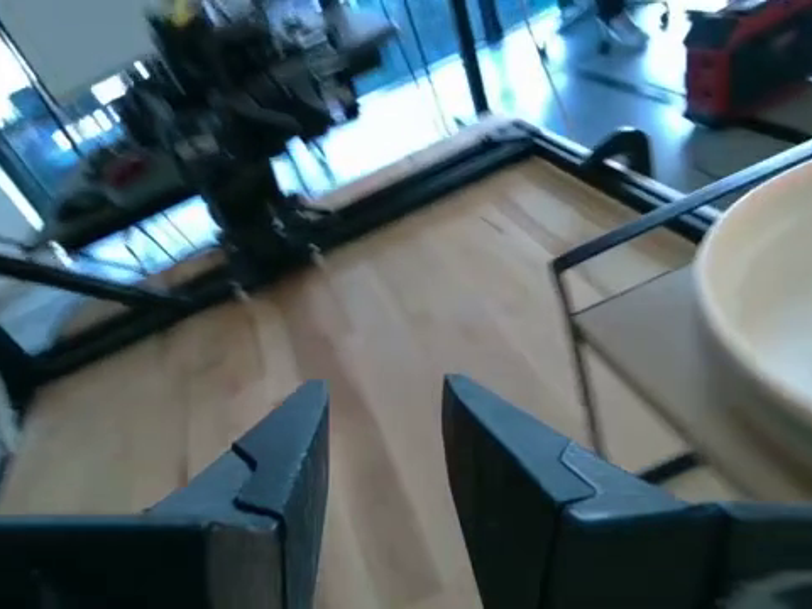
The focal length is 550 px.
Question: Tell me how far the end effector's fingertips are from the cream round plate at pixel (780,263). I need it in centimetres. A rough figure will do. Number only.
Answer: 24

